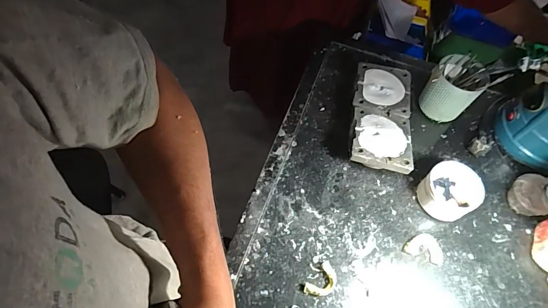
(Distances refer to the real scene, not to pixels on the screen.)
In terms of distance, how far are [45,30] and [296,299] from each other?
48.3 cm

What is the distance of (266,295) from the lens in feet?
1.799

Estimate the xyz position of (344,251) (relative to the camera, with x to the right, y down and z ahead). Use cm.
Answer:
(11.9, 16.5, 58.8)

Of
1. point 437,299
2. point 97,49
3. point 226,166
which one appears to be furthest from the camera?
point 226,166

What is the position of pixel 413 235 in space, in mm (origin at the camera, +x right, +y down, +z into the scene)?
(244, 143, 609)

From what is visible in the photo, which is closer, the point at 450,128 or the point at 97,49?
the point at 97,49

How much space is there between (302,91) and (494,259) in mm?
478

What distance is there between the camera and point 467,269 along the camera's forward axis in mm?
589

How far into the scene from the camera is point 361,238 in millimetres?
602

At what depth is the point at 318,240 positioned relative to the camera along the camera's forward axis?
0.595 meters

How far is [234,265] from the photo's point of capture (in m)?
0.569

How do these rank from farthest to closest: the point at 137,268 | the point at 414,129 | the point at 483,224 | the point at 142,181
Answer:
the point at 414,129, the point at 483,224, the point at 142,181, the point at 137,268

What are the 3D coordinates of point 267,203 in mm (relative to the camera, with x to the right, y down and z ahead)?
(-12, 90, 627)

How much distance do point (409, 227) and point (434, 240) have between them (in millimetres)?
46

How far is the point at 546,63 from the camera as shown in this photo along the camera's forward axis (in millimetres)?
610

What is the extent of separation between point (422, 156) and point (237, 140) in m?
0.983

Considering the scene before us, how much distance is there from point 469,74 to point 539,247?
335 millimetres

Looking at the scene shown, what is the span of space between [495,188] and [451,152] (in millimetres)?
102

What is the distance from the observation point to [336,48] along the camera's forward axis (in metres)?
0.827

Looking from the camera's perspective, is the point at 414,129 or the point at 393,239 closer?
the point at 393,239

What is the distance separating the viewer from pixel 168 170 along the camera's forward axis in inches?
13.09

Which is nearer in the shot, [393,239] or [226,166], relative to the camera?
[393,239]

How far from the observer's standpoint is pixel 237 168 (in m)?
1.495
